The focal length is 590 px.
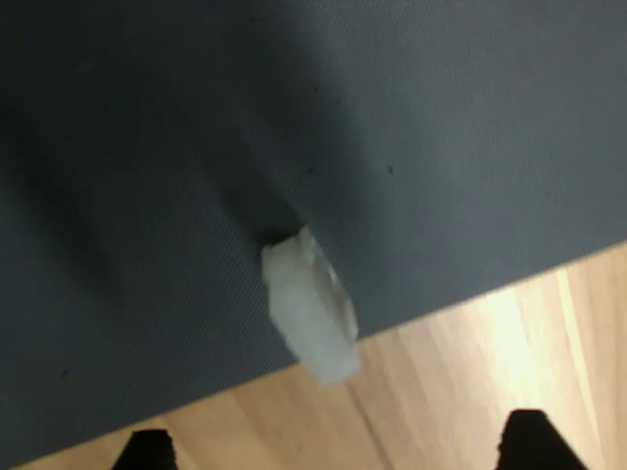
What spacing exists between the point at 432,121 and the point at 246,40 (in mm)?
42

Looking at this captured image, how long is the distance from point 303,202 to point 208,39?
4.0 centimetres

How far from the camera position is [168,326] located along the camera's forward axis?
0.477 ft

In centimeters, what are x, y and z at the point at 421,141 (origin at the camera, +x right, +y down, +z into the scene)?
(2.3, -2.1, 13.0)

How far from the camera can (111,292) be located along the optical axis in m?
0.139

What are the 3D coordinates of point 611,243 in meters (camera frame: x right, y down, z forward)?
(0.073, 0.002, 0.148)

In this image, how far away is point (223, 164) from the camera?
0.417ft

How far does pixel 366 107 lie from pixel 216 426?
0.096 m

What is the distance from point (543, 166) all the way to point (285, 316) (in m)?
0.067

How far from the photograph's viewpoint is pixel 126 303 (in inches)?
5.55

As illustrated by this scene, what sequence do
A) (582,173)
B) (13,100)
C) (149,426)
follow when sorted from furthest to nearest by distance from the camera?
(149,426) > (582,173) > (13,100)

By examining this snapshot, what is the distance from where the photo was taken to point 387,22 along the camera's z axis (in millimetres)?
117

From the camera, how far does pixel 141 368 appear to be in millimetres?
150

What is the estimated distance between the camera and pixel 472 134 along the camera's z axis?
5.13 inches

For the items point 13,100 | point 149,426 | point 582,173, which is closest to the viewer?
point 13,100

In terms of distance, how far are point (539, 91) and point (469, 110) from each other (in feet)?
0.049

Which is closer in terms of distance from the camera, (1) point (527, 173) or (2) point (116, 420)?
(1) point (527, 173)

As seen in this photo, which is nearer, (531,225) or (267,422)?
(531,225)

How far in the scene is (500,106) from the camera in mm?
128

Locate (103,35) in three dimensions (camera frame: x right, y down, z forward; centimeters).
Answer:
(-4.0, -3.8, 11.2)

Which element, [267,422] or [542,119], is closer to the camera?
[542,119]

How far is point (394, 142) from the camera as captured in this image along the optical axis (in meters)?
0.129
